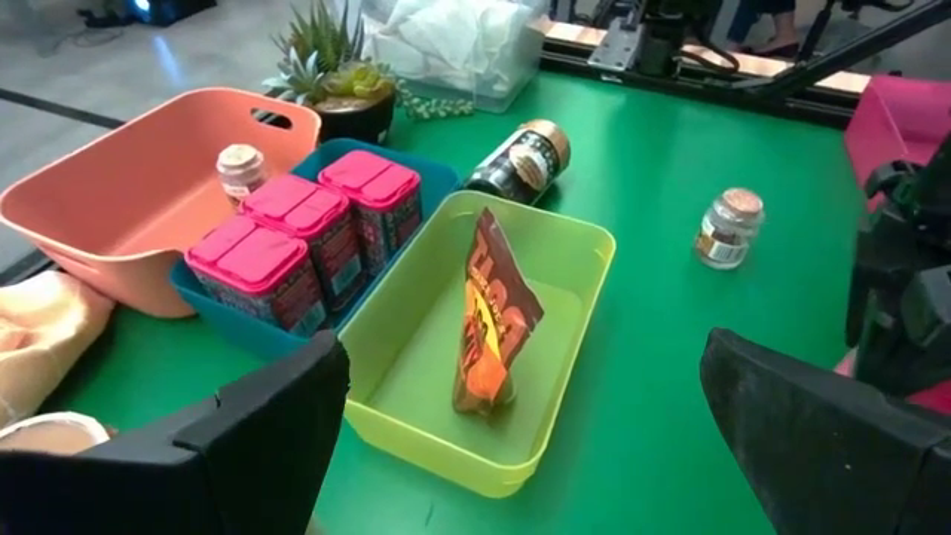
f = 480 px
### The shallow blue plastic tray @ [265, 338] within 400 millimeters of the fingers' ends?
Yes.

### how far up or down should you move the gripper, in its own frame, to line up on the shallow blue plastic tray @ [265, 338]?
85 millimeters down.

